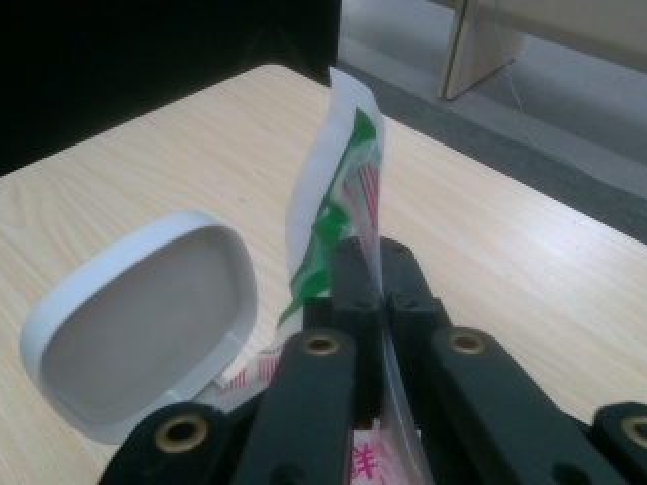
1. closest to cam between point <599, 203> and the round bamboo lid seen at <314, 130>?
Not in the image
